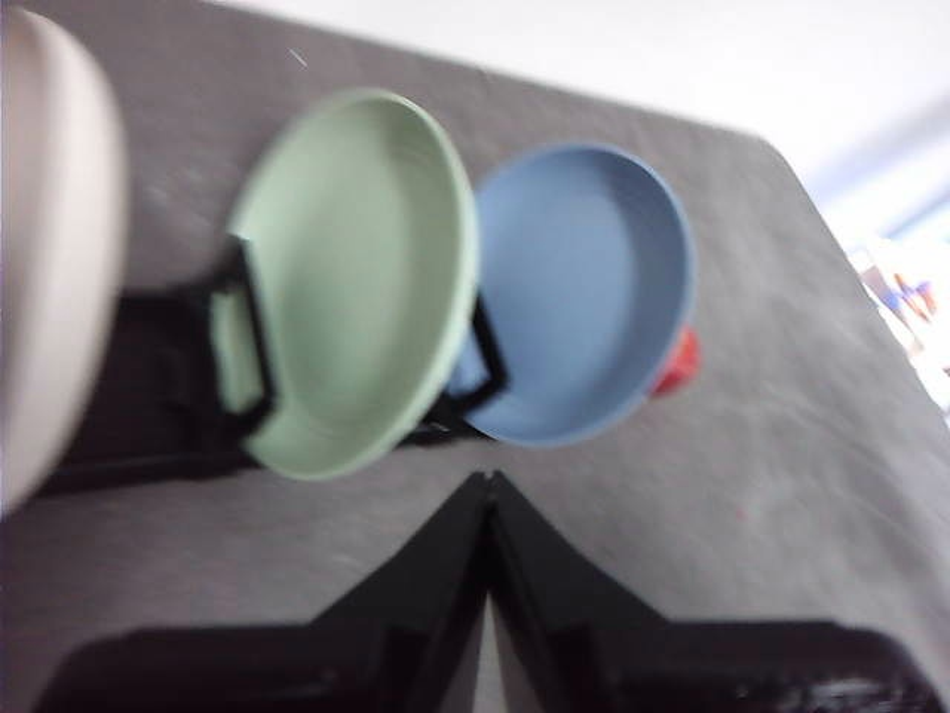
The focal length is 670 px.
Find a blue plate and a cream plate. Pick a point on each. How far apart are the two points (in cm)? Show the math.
Blue plate: at (579, 290), depth ≈ 45.1 cm
Cream plate: at (45, 253), depth ≈ 19.4 cm
Gap in the image plane ≈ 19.0 cm
Depth gap = 45.1 − 19.4 = 25.7 cm
Distance = √(gap in the image plane² + depth gap²) = √(19.0² + 25.7²) = 32.0 cm
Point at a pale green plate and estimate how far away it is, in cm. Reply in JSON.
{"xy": [358, 274], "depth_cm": 36.1}
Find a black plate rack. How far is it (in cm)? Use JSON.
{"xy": [165, 373], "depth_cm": 38.3}
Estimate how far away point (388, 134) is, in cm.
34.3
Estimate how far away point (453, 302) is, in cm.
27.9
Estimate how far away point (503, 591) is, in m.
0.101
